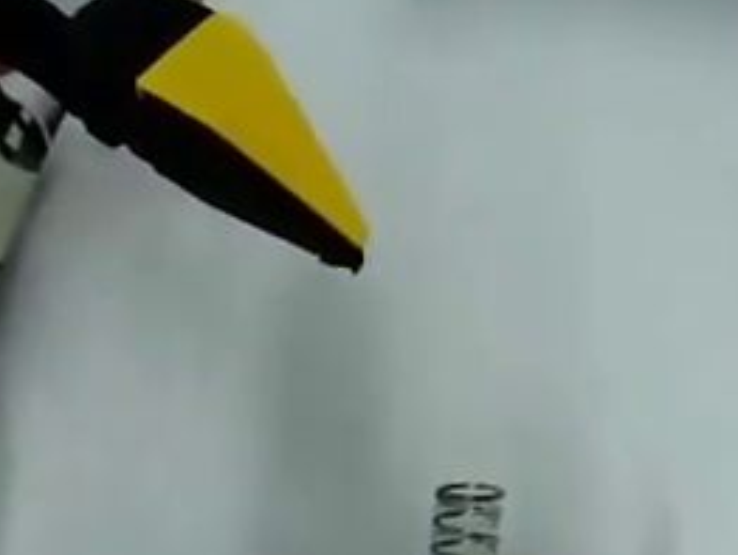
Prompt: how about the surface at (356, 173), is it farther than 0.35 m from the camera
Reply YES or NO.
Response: NO

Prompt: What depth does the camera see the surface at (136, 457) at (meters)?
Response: 0.146 m

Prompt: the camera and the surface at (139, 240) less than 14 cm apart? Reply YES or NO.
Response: NO

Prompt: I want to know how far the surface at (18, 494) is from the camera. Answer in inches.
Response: 5.7 in

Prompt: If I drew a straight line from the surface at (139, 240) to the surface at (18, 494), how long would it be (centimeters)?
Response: 8.6 cm

